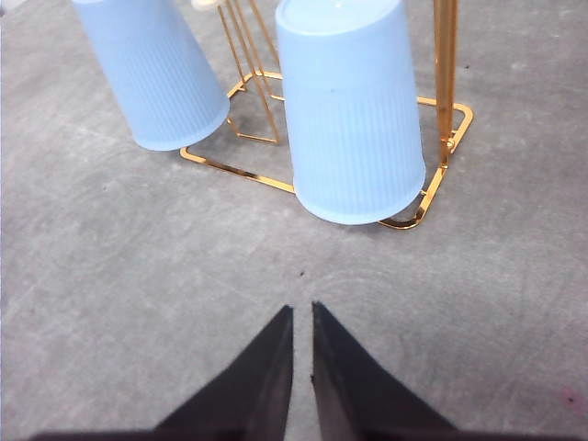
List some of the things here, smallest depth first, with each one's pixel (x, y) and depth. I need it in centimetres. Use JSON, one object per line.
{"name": "light blue cup", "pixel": [352, 114], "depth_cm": 19.9}
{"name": "gold wire rack", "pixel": [443, 27], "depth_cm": 21.9}
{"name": "light blue cup", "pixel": [168, 95], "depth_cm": 29.1}

